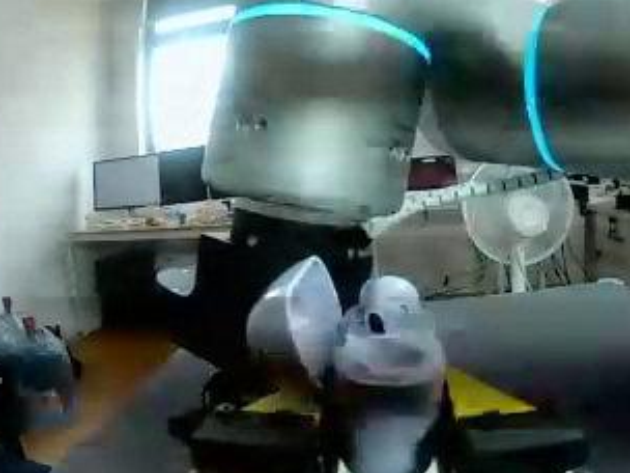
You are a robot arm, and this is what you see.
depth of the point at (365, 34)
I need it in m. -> It's about 0.16 m away.
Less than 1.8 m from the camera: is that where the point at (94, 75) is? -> no
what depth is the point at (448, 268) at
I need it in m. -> About 2.59 m from the camera.
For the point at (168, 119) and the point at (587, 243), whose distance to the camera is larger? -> the point at (168, 119)
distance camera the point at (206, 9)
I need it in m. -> I'd say 2.87 m.
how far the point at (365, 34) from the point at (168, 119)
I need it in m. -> That's roughly 3.26 m.
